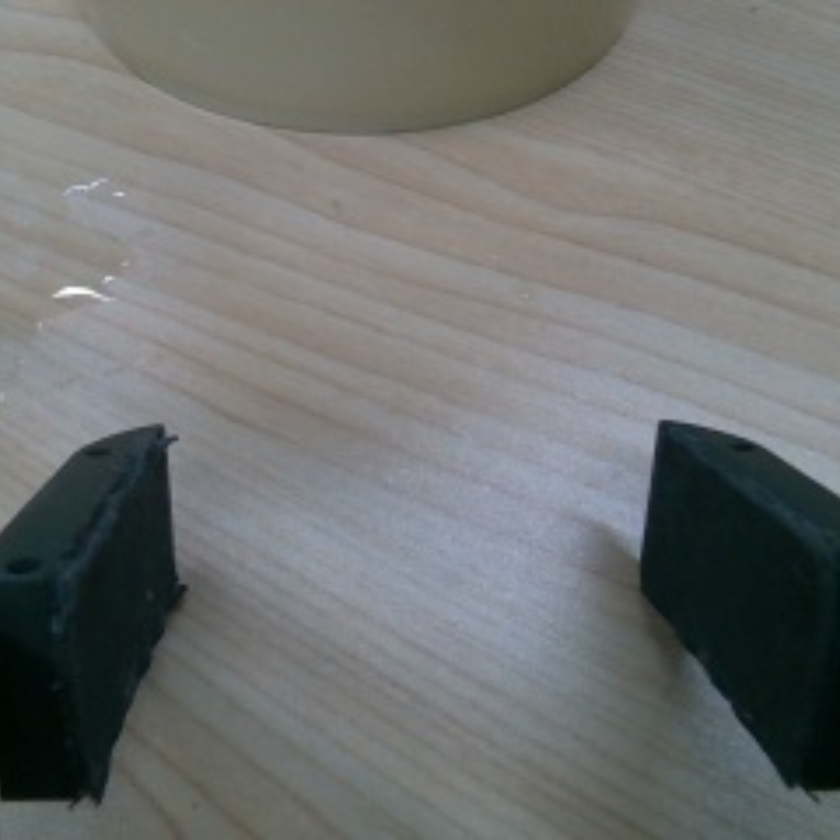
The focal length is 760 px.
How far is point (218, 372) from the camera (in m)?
0.123
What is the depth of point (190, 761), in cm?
9.4
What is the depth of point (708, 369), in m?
0.124
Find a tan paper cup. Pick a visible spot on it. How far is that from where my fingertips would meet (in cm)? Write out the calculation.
Where the fingertips would meet: at (405, 464), depth ≈ 11.2 cm
Tan paper cup: at (316, 64), depth ≈ 14.1 cm
Forward = object depth − fingertip depth = 14.1 − 11.2 = 2.9 cm
Right of the fingertips ≈ -1.4 cm
Down from the fingertips ≈ -7.2 cm
Distance = √(forward² + right² + down²) = √(2.9² + (-1.4)² + (-7.2)²) = 7.9 cm
